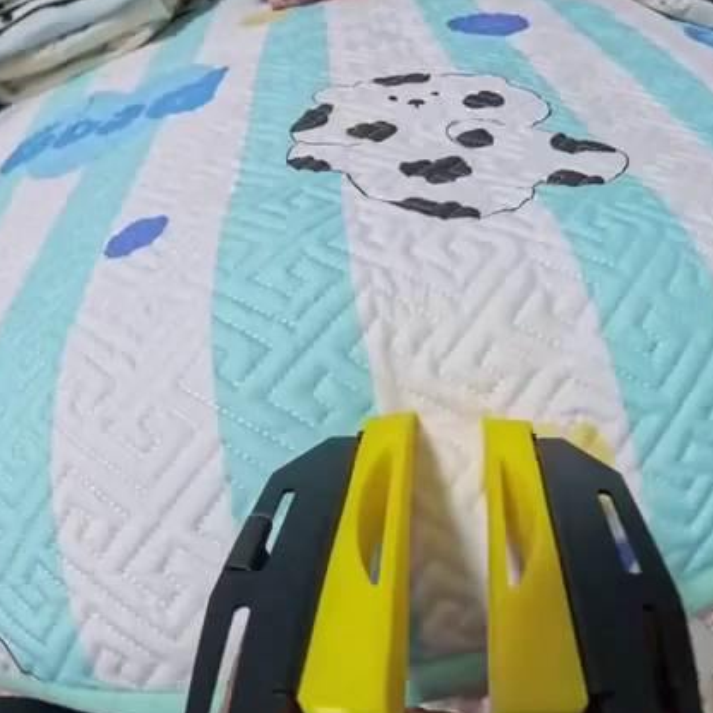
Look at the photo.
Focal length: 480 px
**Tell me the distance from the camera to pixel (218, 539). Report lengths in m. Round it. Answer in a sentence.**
It's about 0.16 metres away.

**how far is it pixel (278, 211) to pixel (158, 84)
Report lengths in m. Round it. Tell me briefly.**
Looks like 0.33 metres.

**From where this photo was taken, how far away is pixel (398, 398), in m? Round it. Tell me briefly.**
Maybe 0.18 metres.

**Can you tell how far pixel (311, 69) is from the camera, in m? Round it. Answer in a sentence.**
That's 0.40 metres.

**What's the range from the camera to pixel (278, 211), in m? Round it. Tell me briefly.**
0.26 metres from the camera.

